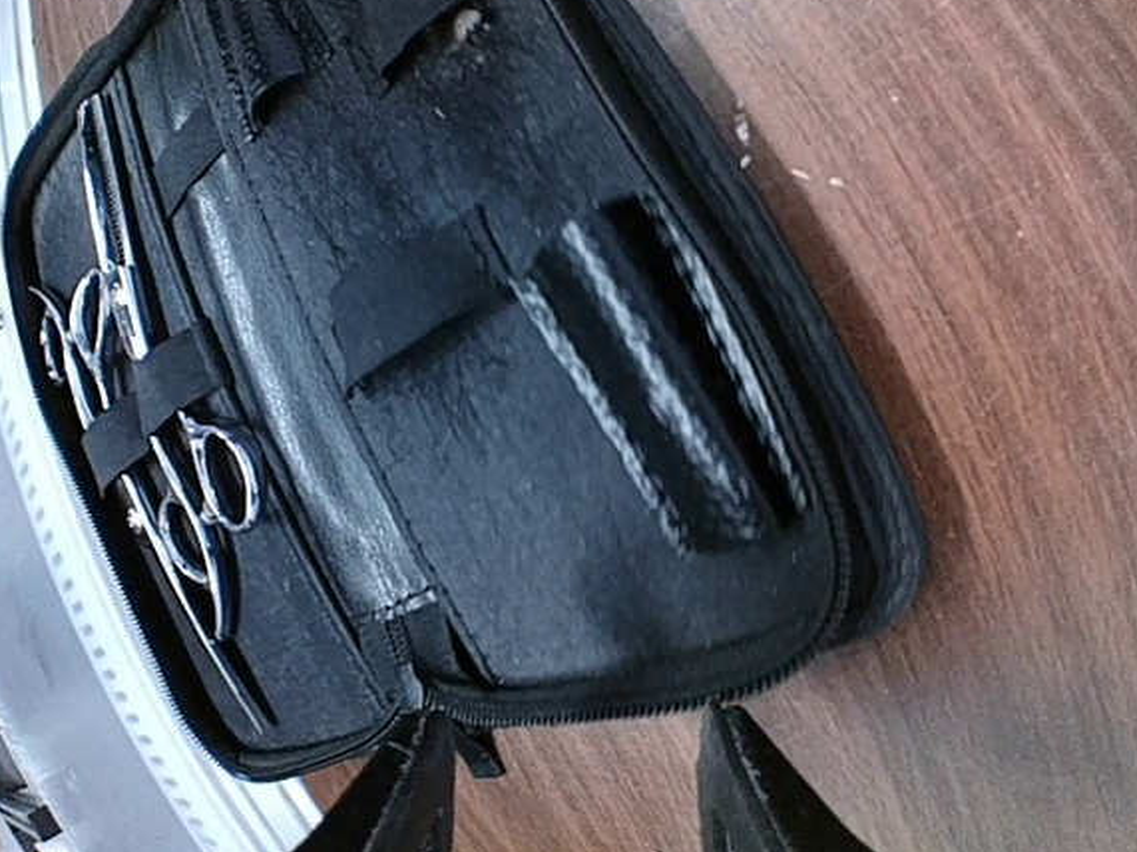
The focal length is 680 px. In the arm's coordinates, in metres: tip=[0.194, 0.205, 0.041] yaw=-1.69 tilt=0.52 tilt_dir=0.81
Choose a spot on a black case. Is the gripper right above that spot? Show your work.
Black case: pixel (582, 478)
Where the gripper would land: (632, 664)
Gap right in the image ≈ -0.008 m
Gap up in the image ≈ 0.035 m
Image right, in the arm's axes = (cos(yaw), sin(yaw)) = (cos(-1.69), sin(-1.69)) = (-0.119, -0.993)
Image up, in the arm's axes = (-sin(yaw), cos(yaw)) = (0.993, -0.119)
Move = gap right × image right + gap up × image up = -0.008 × (-0.119, -0.993) + 0.035 × (0.993, -0.119) = (0.036, 0.004) m
Goal = tip + move = (0.194, 0.205) + (0.036, 0.004) = (0.230, 0.209) m
Distance to move = √(0.036² + 0.004²) = 0.036 m
Lined up (within 0.02 m)? 0.036 ≥ 0.02, so no
